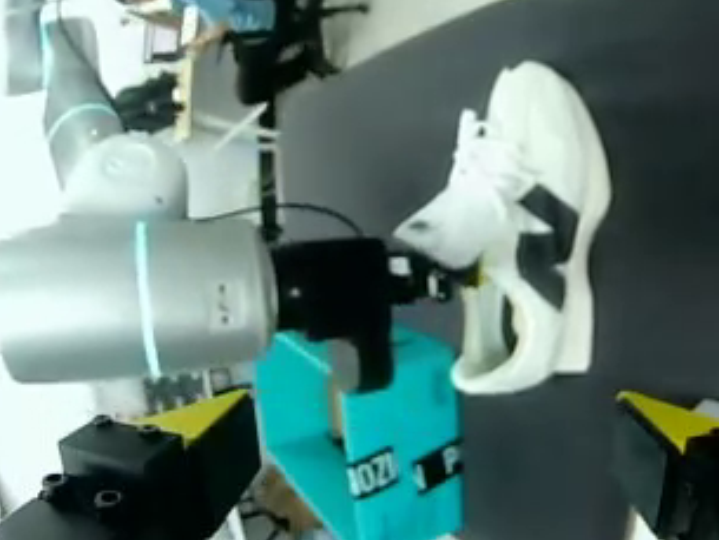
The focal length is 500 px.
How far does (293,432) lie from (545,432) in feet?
1.924

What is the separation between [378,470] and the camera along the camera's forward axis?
559 mm

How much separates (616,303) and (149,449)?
0.399m

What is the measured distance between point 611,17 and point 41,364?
491mm

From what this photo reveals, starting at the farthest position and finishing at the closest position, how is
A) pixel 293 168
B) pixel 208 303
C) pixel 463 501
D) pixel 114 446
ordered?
pixel 293 168, pixel 463 501, pixel 208 303, pixel 114 446

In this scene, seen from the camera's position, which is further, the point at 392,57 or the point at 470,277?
the point at 392,57

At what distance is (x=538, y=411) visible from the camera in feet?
1.597

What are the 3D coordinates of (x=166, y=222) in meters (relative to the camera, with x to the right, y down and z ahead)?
(-0.122, -0.027, 0.295)

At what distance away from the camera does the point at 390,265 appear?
0.337 meters

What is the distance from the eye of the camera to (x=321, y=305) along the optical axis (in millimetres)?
319

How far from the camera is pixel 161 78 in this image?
2.805 meters

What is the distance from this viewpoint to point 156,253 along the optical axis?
273mm

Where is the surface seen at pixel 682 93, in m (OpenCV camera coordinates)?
(0.240, -0.130, 0.299)

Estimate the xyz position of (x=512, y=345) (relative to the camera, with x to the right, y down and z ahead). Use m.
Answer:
(0.137, 0.071, 0.436)

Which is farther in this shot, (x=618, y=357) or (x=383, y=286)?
(x=618, y=357)

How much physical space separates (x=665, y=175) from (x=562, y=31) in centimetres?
17.1

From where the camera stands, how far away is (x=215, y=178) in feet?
10.541

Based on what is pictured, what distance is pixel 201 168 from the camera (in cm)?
316.6

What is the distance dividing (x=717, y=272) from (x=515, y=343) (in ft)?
0.634

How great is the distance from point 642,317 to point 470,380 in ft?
0.511

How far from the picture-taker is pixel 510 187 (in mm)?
383

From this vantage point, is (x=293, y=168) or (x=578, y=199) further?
(x=293, y=168)

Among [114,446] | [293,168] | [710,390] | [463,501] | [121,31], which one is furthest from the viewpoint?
[121,31]
